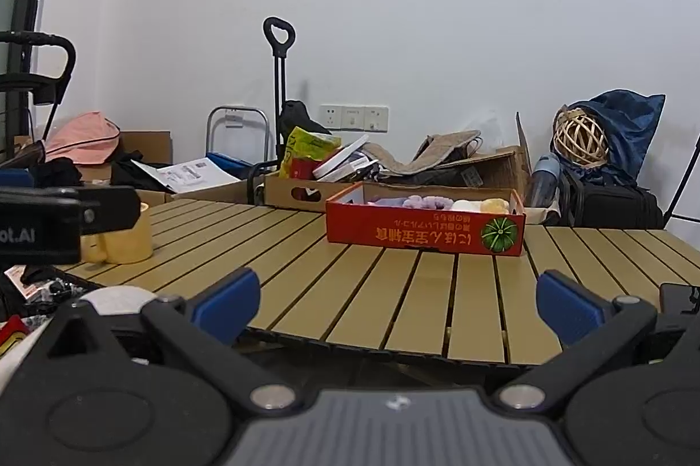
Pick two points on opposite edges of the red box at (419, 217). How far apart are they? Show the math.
Real span ≈ 32.9 cm
Opposite edges: (326, 214), (525, 222)
Span in pixels = √((525 − 326)² + (222 − 214)²) = 199 px
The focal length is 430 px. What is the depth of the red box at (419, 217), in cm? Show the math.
Distance = focal length × real span / span in pixels = 430 × 32.9 / 199 = 71.1 cm
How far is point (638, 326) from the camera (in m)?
0.073
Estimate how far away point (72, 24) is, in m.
1.594
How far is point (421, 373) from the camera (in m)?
0.371
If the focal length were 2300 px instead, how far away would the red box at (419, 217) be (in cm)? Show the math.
Distance = focal length × real span / span in pixels = 2300 × 32.9 / 199 = 380.3 cm
